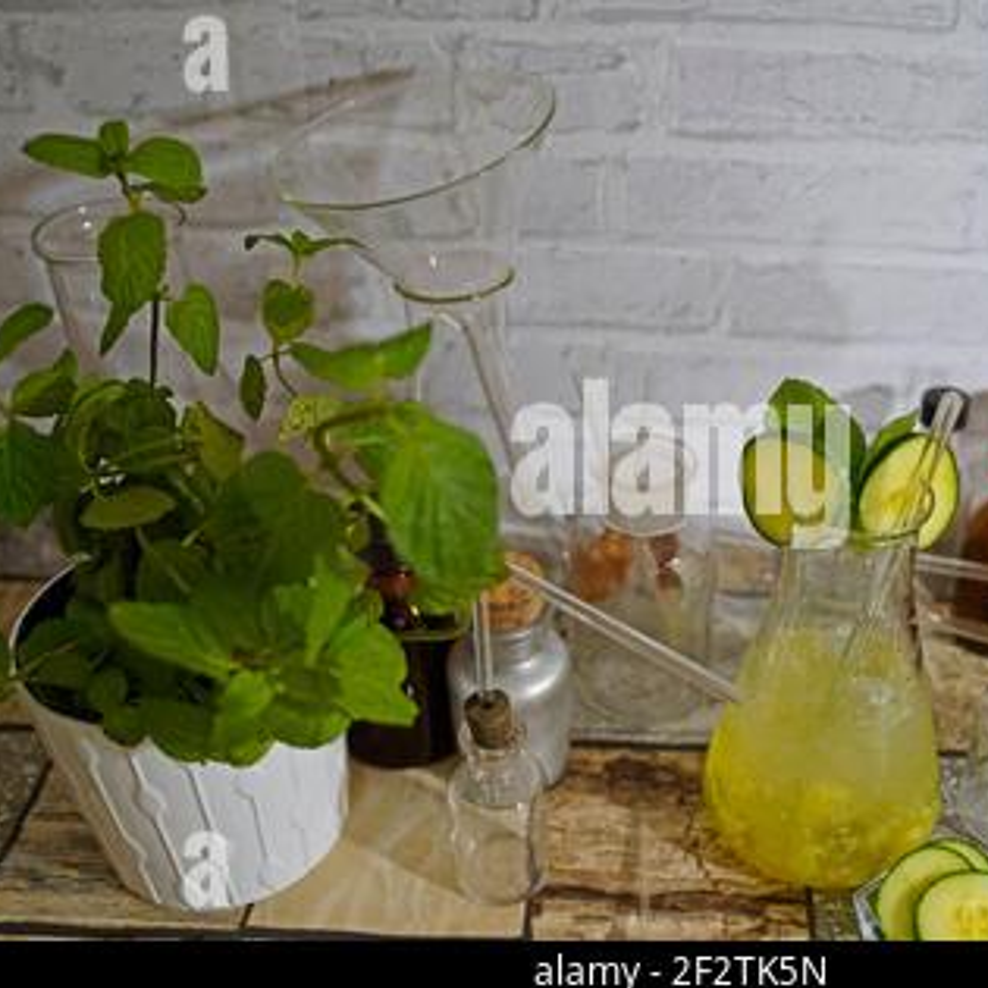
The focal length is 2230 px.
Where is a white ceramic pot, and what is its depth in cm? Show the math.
Position in the image: (199, 810)
Endpoints: (42, 741), (327, 851)
Apparent size = sqrt((327 - 42)^2 + (851 - 741)^2) = 305 px
Actual size ≈ 10.8 cm
Distance from the camera = focal length * actual size / apparent size = 2230 * 10.8 / 305 = 79.0 cm
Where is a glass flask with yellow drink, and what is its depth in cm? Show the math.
Position in the image: (832, 669)
Endpoints: (807, 882), (864, 450)
Apparent size = sqrt((864 - 807)^2 + (882 - 450)^2) = 436 px
Actual size ≈ 15.8 cm
Distance from the camera = focal length * actual size / apparent size = 2230 * 15.8 / 436 = 80.8 cm
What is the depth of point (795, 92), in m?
0.846
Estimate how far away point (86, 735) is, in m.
0.752
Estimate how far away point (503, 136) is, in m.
0.806
